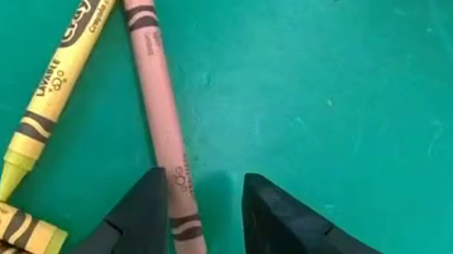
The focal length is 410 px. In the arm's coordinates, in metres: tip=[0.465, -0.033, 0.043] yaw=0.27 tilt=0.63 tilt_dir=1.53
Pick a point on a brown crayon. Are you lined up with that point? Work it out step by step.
Brown crayon: at (162, 120)
Spot straight below the gripper: (199, 191)
Gap right in the picture: about -0.011 m
Gap up in the picture: about 0.020 m
Picture right, in the arm's axes = (cos(yaw), sin(yaw)) = (cos(0.27), sin(0.27)) = (0.964, 0.267)
Picture up, in the arm's axes = (-sin(yaw), cos(yaw)) = (-0.267, 0.964)
Move = gap right * picture right + gap up * picture up = -0.011 * (0.964, 0.267) + 0.020 * (-0.267, 0.964) = (-0.016, 0.016) m
Target = tip + move = (0.465, -0.033) + (-0.016, 0.016) = (0.449, -0.017) m
Length of the move = sqrt((-0.016)^2 + 0.016^2) = 0.023 m
Lined up (within 0.02 m)? 0.023 >= 0.02, so no
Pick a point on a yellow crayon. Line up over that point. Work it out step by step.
Yellow crayon: at (72, 42)
Spot straight below the gripper: (199, 191)
Gap right in the picture: about -0.037 m
Gap up in the picture: about 0.040 m
Picture right, in the arm's axes = (cos(yaw), sin(yaw)) = (cos(0.27), sin(0.27)) = (0.964, 0.267)
Picture up, in the arm's axes = (-sin(yaw), cos(yaw)) = (-0.267, 0.964)
Move = gap right * picture right + gap up * picture up = -0.037 * (0.964, 0.267) + 0.040 * (-0.267, 0.964) = (-0.046, 0.029) m
Target = tip + move = (0.465, -0.033) + (-0.046, 0.029) = (0.419, -0.004) m
Length of the move = sqrt((-0.046)^2 + 0.029^2) = 0.054 m
Lined up before moving (within 0.02 m)? 0.054 >= 0.02, so no
